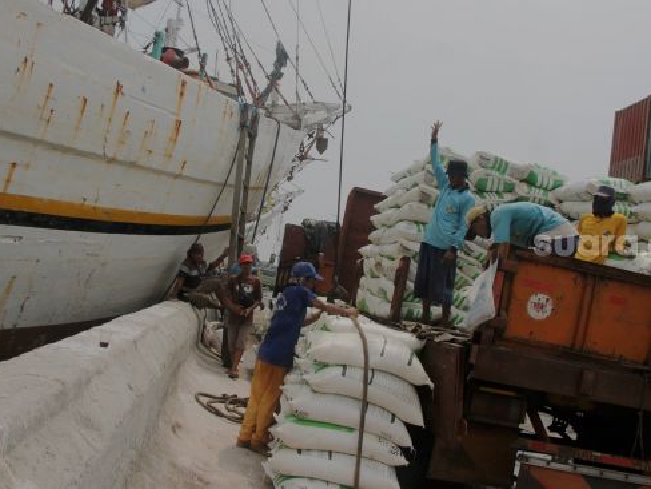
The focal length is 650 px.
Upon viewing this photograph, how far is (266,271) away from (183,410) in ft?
64.9

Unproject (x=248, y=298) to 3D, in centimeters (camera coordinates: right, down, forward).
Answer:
(-82, 58, 696)

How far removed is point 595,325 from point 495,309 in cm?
59

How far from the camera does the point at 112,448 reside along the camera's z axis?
2.31 meters

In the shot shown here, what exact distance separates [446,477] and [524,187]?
3.38 meters

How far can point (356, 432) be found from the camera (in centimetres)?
350

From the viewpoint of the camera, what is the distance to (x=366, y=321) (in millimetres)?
4362

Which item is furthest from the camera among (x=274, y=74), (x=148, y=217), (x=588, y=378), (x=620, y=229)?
(x=274, y=74)

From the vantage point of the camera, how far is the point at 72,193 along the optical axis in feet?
17.1

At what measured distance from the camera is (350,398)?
3599mm

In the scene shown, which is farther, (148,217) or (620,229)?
(148,217)

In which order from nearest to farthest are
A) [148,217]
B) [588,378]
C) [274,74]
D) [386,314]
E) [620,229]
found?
[588,378] < [620,229] < [386,314] < [148,217] < [274,74]

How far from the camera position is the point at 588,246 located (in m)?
4.49

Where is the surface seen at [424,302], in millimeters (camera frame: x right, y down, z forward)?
(755, 442, 4961)

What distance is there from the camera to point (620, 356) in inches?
134

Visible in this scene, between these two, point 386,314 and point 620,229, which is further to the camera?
point 386,314

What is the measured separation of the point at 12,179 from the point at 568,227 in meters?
3.84

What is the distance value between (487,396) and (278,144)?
700 centimetres

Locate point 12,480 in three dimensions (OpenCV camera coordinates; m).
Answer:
(-0.73, 0.55, 1.50)

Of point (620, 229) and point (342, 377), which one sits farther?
point (620, 229)

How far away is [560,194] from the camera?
20.6 feet

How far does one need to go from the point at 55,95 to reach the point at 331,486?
336cm

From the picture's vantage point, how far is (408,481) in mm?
4046
